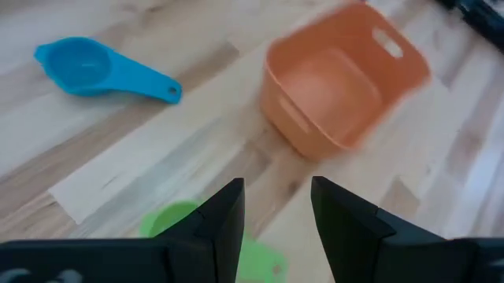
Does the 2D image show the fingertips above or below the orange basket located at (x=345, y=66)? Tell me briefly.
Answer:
The fingertips appear below the orange basket located at (x=345, y=66) in the 2D image.
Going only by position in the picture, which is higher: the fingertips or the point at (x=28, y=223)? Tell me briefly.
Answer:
The fingertips are higher in the picture.
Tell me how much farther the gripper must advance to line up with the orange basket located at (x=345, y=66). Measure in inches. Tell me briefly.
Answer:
12.6 inches.
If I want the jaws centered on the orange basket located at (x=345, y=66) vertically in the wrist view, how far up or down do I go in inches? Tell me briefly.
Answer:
Approximately 1.4 inches up.
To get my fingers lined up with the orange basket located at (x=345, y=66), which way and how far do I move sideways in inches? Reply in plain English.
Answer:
For the orange basket located at (x=345, y=66): 5.2 inches to the right.
